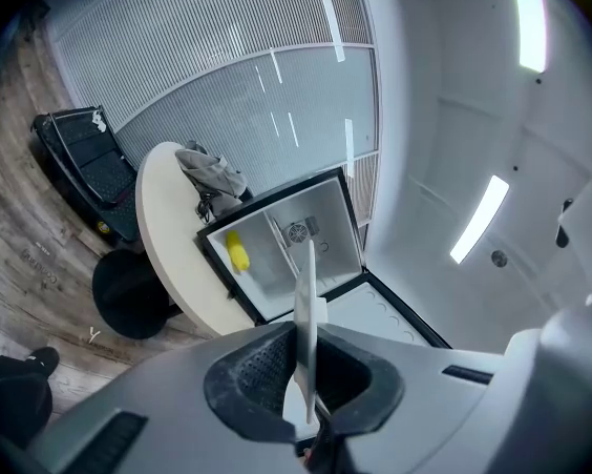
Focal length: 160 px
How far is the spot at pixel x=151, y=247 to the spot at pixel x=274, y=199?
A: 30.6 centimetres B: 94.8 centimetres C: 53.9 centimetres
A
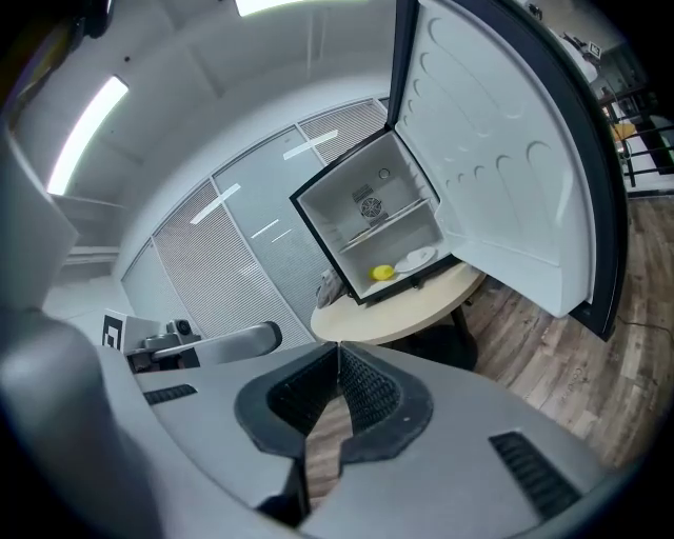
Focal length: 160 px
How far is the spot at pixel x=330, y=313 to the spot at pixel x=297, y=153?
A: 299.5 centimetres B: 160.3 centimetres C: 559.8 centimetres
B
